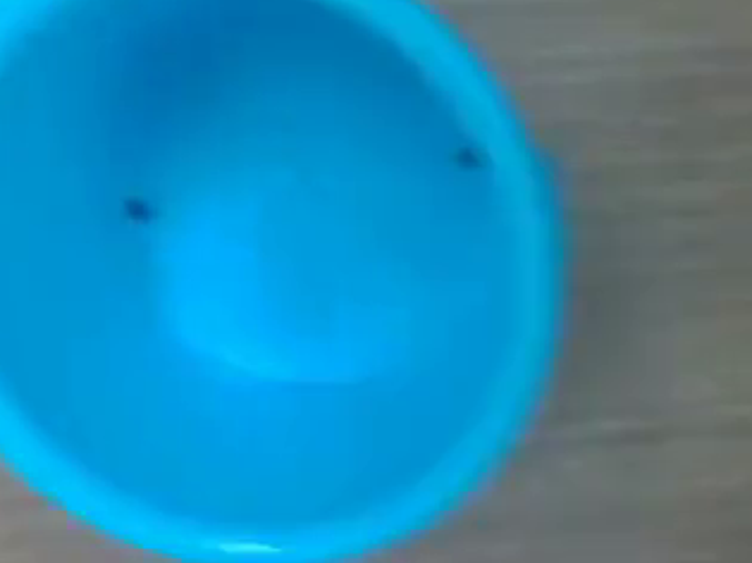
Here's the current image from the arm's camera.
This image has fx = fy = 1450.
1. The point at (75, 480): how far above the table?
It's 7.5 cm up.
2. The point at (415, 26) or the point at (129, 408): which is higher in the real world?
The point at (415, 26) is higher.
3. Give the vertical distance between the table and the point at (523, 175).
It's 7.6 cm up.
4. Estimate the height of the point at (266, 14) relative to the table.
It's 1.5 cm up.
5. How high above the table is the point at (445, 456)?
Its height is 7.4 cm.
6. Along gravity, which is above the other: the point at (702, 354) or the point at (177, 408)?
The point at (177, 408) is higher.
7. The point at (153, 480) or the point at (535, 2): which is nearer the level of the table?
It's the point at (535, 2).
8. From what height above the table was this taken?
The camera is at 28.2 cm.
